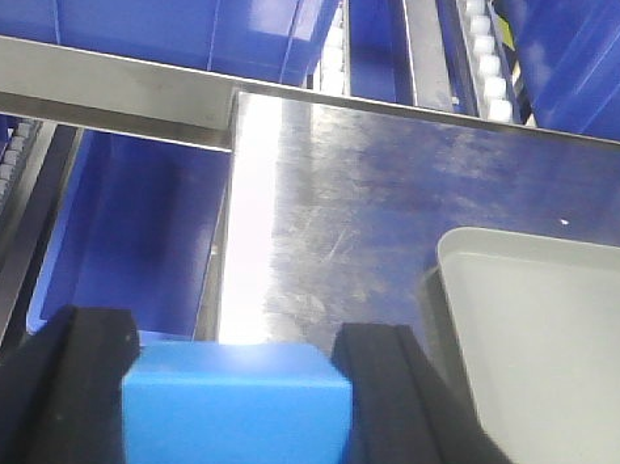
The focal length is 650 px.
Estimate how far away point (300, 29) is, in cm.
54.9
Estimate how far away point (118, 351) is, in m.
0.103
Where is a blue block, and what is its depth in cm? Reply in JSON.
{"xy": [237, 429], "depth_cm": 9.1}
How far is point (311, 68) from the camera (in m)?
0.586
